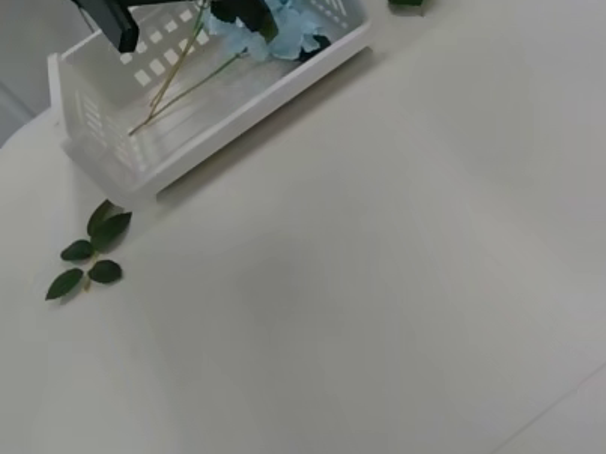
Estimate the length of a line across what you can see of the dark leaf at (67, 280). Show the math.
True span ≈ 4.7 cm
Edge pixels: (46, 298), (82, 269)
Span in pixels = sqrt((82 - 46)^2 + (298 - 269)^2) = 46 px
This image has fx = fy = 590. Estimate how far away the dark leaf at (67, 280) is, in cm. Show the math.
Distance from the camera = focal length * true span / span in pixels = 590 * 4.7 / 46 = 60.3 cm
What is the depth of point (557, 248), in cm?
42.3
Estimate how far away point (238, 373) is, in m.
0.469
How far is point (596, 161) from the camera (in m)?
0.457
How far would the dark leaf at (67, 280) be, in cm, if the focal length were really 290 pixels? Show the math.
Distance from the camera = focal length * true span / span in pixels = 290 * 4.7 / 46 = 29.6 cm
